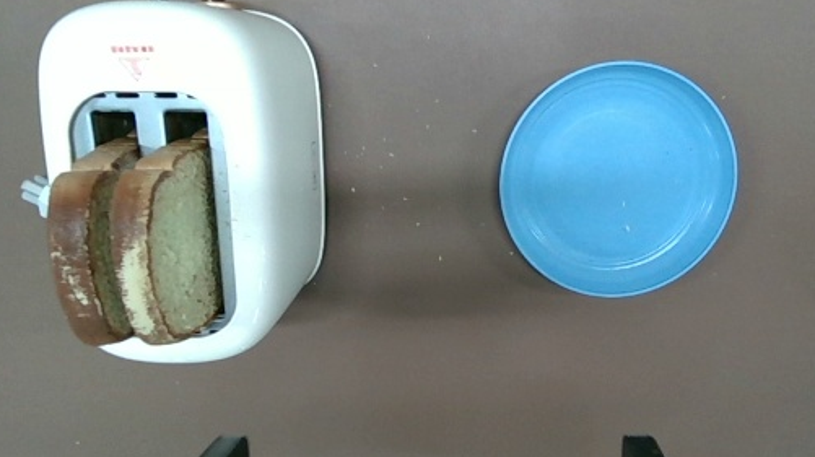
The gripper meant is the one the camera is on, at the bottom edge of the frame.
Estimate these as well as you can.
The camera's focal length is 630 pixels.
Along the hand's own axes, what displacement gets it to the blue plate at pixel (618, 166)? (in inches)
right: 5.1; up: 2.6; forward: 15.0
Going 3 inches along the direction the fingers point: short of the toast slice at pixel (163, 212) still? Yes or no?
yes
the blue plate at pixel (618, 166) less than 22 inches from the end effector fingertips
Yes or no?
yes
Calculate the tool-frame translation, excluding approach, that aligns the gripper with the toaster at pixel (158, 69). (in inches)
left: 6.7; up: 4.9
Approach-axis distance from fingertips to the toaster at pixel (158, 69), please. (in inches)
7.9
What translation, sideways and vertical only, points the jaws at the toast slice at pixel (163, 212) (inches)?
left: 6.0; up: 1.8
